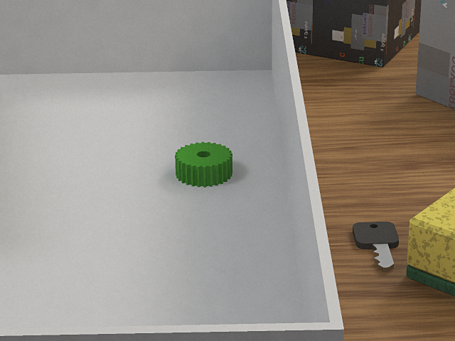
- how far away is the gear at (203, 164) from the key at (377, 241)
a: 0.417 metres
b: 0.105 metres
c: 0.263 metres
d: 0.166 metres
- b
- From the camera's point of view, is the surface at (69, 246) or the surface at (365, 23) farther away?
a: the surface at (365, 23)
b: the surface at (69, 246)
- a
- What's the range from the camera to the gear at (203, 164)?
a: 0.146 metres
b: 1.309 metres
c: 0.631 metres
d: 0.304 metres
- c
